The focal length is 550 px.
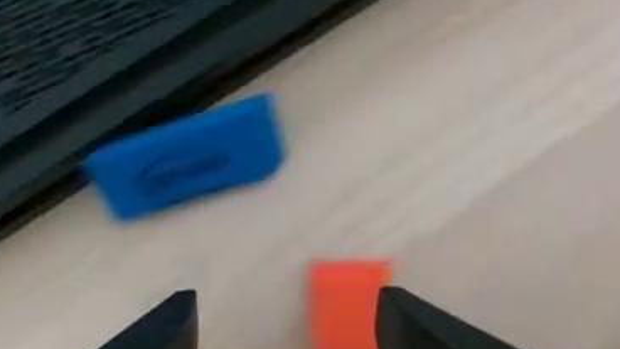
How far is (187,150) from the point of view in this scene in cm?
14.1

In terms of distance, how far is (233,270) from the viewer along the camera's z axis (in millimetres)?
148

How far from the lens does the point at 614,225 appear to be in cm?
16.0

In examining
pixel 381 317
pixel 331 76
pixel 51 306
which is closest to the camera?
pixel 381 317

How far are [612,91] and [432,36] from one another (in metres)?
0.054

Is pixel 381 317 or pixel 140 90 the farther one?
pixel 140 90

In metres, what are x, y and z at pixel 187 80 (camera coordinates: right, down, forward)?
(-0.034, -0.026, 0.148)

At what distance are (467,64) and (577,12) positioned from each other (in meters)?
0.038

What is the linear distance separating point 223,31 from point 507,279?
103mm

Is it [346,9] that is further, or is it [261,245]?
[346,9]

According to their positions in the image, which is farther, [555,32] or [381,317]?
[555,32]

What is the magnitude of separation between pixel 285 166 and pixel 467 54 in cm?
6.5

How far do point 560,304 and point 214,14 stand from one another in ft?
0.402

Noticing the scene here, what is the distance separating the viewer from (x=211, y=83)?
0.154 meters

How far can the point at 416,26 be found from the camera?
0.177 metres

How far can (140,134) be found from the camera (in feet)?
0.484

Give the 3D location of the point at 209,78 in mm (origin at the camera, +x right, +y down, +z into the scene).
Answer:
(-28, -27, 153)

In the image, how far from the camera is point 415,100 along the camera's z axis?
16.9 cm

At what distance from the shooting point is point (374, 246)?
0.153 metres

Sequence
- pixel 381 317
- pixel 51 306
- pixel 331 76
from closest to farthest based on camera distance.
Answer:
pixel 381 317, pixel 51 306, pixel 331 76

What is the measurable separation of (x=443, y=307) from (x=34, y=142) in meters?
0.118

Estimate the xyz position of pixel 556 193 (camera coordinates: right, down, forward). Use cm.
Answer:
(6.7, 0.6, 16.2)

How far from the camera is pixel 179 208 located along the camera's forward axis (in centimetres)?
15.3
